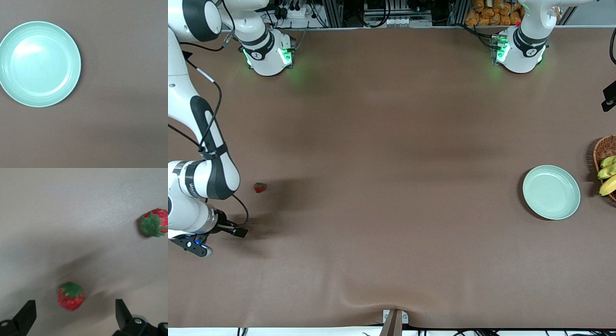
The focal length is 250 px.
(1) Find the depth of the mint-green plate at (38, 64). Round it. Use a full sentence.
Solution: The distance from the camera to the mint-green plate at (38, 64) is 60 centimetres.
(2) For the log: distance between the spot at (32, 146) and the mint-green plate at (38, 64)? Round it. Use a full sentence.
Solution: The spot at (32, 146) and the mint-green plate at (38, 64) sit about 21 centimetres from each other.
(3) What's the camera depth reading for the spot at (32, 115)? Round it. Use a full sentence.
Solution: The depth of the spot at (32, 115) is 62 centimetres.
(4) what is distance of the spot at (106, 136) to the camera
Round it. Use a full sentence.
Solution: The scene depth at the spot at (106, 136) is 64 centimetres.
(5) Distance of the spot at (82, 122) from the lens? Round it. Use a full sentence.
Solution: From the lens, the spot at (82, 122) is about 63 centimetres away.
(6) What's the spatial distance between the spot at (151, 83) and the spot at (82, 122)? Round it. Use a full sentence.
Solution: Between the spot at (151, 83) and the spot at (82, 122), the distance is 19 centimetres.
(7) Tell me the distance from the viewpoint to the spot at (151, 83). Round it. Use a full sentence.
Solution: The z-distance from the camera to the spot at (151, 83) is 63 centimetres.
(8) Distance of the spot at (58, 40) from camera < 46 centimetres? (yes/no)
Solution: No.
